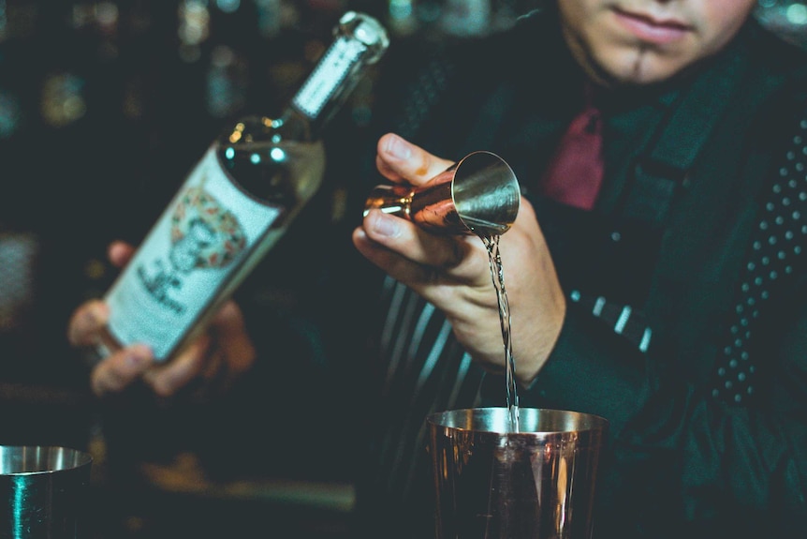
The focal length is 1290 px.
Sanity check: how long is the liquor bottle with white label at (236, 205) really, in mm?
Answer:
Roughly 290 mm.
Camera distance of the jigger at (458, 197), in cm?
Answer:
Somewhere near 61.8 cm.
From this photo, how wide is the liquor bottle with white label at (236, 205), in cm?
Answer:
Something like 7.4 cm.
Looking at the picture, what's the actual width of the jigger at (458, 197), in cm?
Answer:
Just about 3.4 cm.
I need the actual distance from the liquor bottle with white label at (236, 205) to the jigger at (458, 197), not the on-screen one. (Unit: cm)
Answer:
Somewhere around 25.8 cm.
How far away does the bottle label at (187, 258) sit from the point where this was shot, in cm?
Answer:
Somewhere near 85.8 cm.
